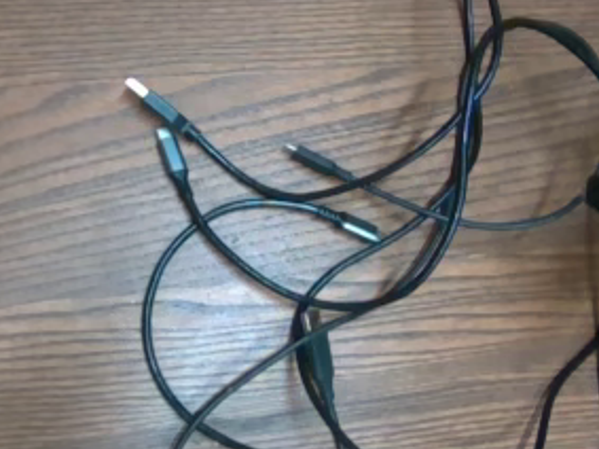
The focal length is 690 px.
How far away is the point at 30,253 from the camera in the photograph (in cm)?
35.6

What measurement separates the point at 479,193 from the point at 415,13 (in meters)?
0.118

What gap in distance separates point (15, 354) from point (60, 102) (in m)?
0.139

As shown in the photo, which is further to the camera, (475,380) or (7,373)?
(475,380)

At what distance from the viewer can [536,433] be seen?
40.2cm

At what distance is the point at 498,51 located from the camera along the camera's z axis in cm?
44.1

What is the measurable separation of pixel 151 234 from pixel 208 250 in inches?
1.28

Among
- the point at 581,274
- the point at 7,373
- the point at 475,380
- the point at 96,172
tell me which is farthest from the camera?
the point at 581,274

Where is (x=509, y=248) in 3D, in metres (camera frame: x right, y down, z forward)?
(0.124, 0.015, 0.422)

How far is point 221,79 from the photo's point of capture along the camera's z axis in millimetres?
402

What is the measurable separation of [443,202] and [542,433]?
0.146 metres

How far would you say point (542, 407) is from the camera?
0.406 meters

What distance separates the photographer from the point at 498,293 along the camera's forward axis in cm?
41.5

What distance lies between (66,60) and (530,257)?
0.294 meters

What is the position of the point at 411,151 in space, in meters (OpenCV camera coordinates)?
(0.066, -0.043, 0.421)

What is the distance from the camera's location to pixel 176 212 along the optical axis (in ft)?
1.245

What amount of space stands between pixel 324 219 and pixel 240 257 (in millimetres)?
54

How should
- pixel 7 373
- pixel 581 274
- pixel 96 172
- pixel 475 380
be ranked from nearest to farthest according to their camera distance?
pixel 7 373 → pixel 96 172 → pixel 475 380 → pixel 581 274

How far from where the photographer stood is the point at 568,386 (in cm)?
41.3

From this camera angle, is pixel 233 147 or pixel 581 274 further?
pixel 581 274

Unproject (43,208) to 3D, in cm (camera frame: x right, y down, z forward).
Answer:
(-13.8, -0.9, 36.2)

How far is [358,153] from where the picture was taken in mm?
413

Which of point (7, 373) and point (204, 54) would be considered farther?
point (204, 54)
